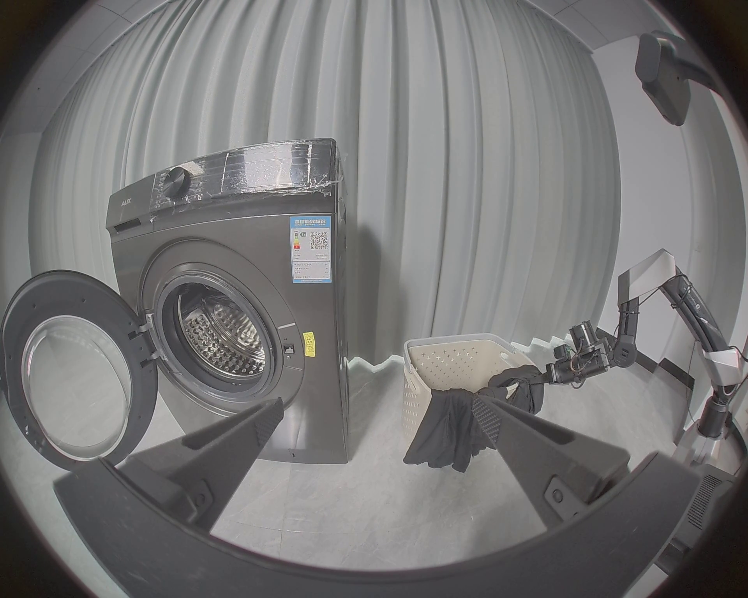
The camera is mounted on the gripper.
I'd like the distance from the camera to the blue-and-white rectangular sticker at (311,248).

about 317 millimeters

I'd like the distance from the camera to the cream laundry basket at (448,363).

about 705 millimeters

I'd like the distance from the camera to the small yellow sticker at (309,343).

about 372 millimeters

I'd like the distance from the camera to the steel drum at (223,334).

about 593 millimeters

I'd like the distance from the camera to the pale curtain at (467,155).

about 759 millimeters

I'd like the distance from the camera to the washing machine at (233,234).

about 294 millimeters

